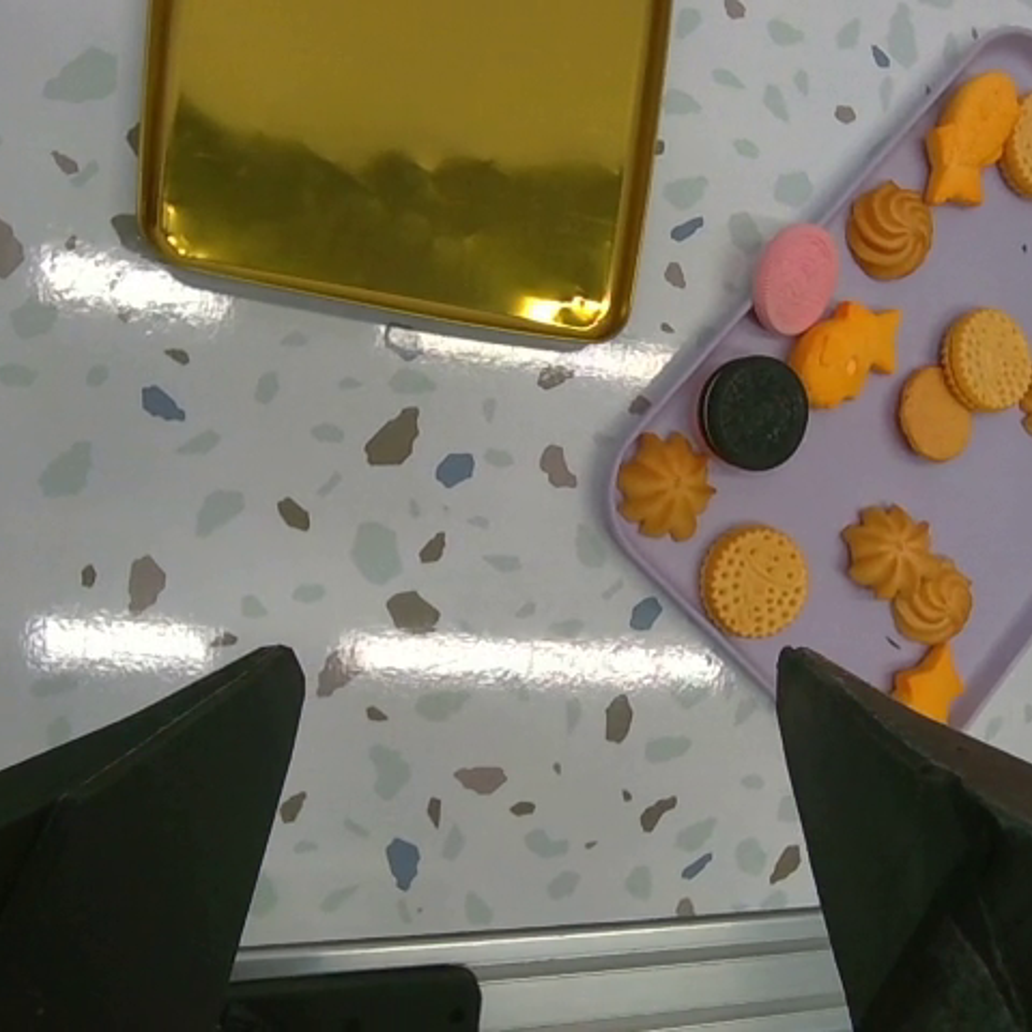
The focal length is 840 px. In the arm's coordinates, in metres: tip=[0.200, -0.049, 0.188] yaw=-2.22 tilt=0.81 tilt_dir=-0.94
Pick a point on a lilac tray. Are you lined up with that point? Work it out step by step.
Lilac tray: pixel (1020, 514)
Where the gripper would land if lowered straight down: (414, 554)
Error right in the picture ≈ 0.290 m
Error up in the picture ≈ 0.012 m
Picture right, in the arm's axes = (cos(yaw), sin(yaw)) = (cos(-2.22), sin(-2.22)) = (-0.605, -0.797)
Picture up, in the arm's axes = (-sin(yaw), cos(yaw)) = (0.797, -0.605)
Move = error right × picture right + error up × picture up = 0.290 × (-0.605, -0.797) + 0.012 × (0.797, -0.605) = (-0.166, -0.238) m
Goal = tip + move = (0.200, -0.049) + (-0.166, -0.238) = (0.034, -0.287) m
Distance to move = √((-0.166)² + (-0.238)²) = 0.290 m
Lined up (within 0.02 m)? 0.290 ≥ 0.02, so no
